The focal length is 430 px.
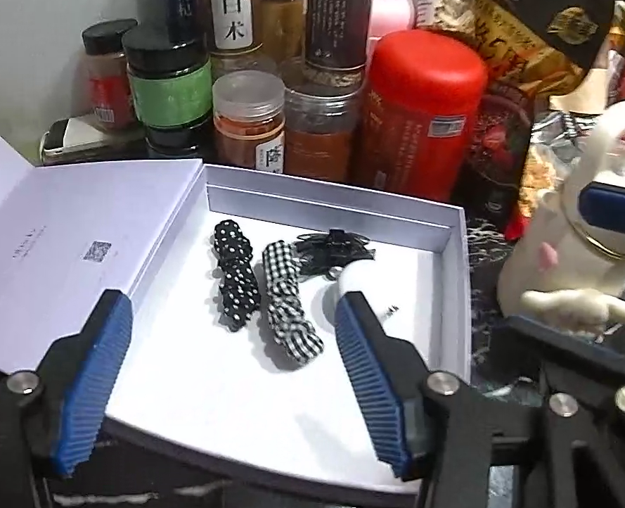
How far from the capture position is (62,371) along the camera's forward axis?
0.250 ft

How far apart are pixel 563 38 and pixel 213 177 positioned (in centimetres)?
31.9

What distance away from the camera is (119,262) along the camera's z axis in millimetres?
281

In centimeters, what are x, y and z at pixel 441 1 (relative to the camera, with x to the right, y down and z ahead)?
(12.7, -21.9, 33.1)

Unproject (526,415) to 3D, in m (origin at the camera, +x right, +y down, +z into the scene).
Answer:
(0.044, 0.034, 0.076)

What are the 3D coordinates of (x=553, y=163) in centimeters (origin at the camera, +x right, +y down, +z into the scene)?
(26.4, -8.3, 40.7)

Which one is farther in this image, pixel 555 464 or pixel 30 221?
pixel 30 221

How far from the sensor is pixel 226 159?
1.159 ft

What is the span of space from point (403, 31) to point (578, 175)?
20.0cm

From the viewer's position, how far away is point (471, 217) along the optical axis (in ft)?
1.37

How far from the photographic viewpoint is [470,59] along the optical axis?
31.3cm

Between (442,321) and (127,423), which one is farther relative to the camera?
(442,321)

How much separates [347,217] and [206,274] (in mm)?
128

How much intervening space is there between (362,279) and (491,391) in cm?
13.8

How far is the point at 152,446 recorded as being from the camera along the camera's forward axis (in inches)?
9.69

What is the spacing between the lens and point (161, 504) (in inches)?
9.24

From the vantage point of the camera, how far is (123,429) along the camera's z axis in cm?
23.0

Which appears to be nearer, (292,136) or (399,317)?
(399,317)

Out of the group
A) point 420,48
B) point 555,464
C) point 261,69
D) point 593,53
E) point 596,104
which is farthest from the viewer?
point 596,104

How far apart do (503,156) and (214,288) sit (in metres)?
0.28

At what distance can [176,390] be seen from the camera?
0.932 ft

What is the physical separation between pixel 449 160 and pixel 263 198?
0.540 feet

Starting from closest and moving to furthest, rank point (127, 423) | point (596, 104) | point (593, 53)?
point (127, 423) < point (593, 53) < point (596, 104)
